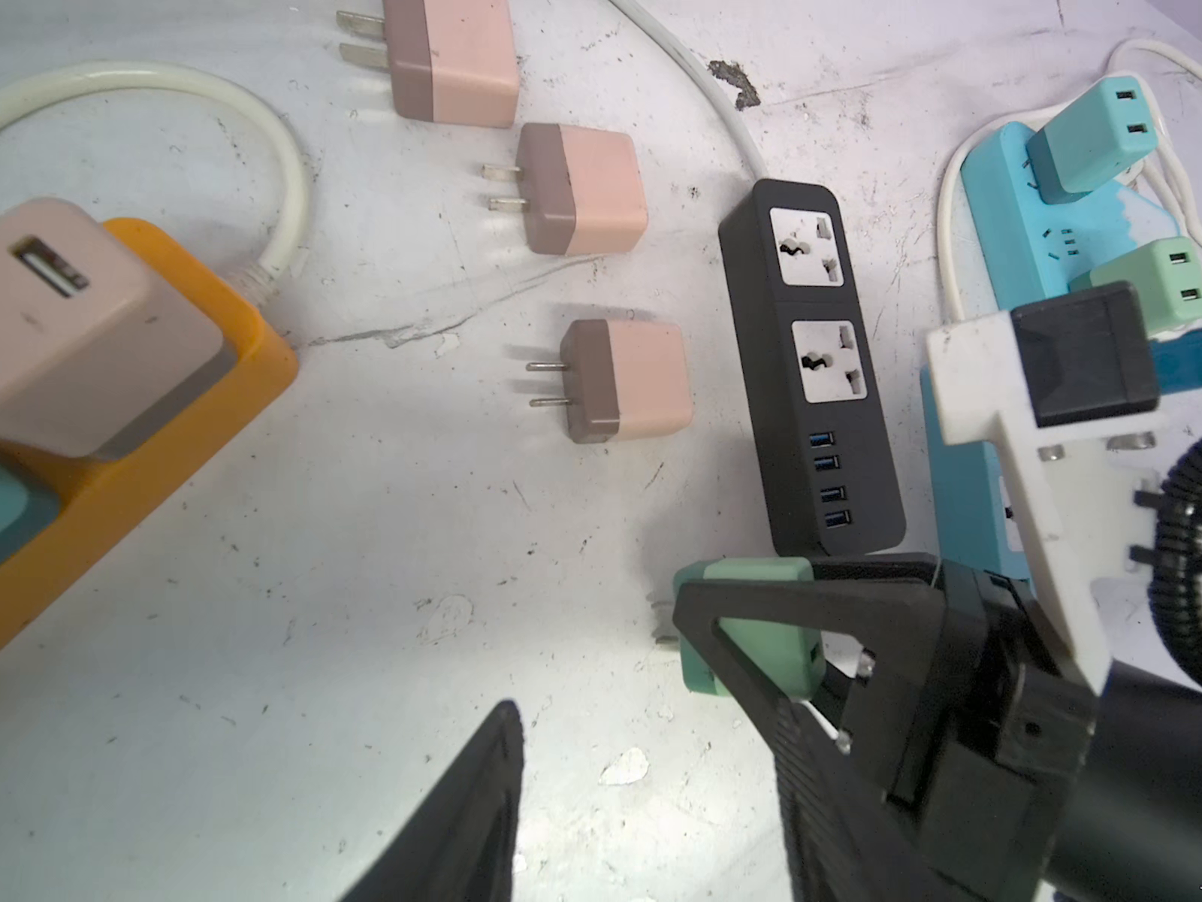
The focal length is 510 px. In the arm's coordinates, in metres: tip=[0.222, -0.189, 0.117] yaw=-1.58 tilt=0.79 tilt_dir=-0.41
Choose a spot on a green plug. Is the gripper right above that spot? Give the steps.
Green plug: at (1158, 267)
Where the gripper would land: (550, 662)
Offset right in the image ≈ 0.277 m
Offset up in the image ≈ 0.166 m
Image right, in the arm's axes = (cos(yaw), sin(yaw)) = (cos(-1.58), sin(-1.58)) = (-0.009, -1.000)
Image up, in the arm's axes = (-sin(yaw), cos(yaw)) = (1.000, -0.009)
Move = offset right × image right + offset up × image up = 0.277 × (-0.009, -1.000) + 0.166 × (1.000, -0.009) = (0.164, -0.278) m
Goal = tip + move = (0.222, -0.189) + (0.164, -0.278) = (0.386, -0.467) m
Distance to move = √(0.164² + (-0.278)²) = 0.323 m
Lined up (within 0.02 m)? 0.323 ≥ 0.02, so no
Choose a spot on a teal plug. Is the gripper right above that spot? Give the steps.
Teal plug: at (1092, 142)
Where the gripper would land: (550, 662)
Offset right in the image ≈ 0.263 m
Offset up in the image ≈ 0.236 m
Image right, in the arm's axes = (cos(yaw), sin(yaw)) = (cos(-1.58), sin(-1.58)) = (-0.009, -1.000)
Image up, in the arm's axes = (-sin(yaw), cos(yaw)) = (1.000, -0.009)
Move = offset right × image right + offset up × image up = 0.263 × (-0.009, -1.000) + 0.236 × (1.000, -0.009) = (0.234, -0.265) m
Goal = tip + move = (0.222, -0.189) + (0.234, -0.265) = (0.456, -0.454) m
Distance to move = √(0.234² + (-0.265)²) = 0.354 m
Lined up (within 0.02 m)? 0.354 ≥ 0.02, so no
